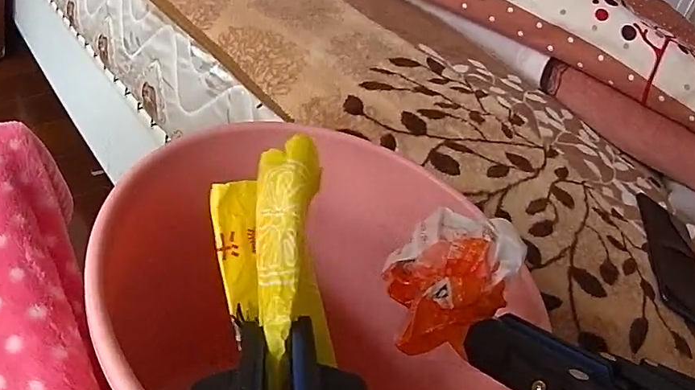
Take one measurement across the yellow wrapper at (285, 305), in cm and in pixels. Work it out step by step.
Physical size: about 1.6 cm
Opposite edges: (258, 306), (322, 304)
Size in pixels = sqrt((322 - 258)^2 + (306 - 304)^2) = 64 px
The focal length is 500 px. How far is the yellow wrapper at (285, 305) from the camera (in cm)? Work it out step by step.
Distance = focal length * physical size / size in pixels = 500 * 1.6 / 64 = 12.5 cm
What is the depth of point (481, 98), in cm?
42.2
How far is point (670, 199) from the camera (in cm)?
41.1
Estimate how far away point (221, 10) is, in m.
0.479
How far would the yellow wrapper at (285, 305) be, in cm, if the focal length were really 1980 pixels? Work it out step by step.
Distance = focal length * physical size / size in pixels = 1980 * 1.6 / 64 = 49.5 cm
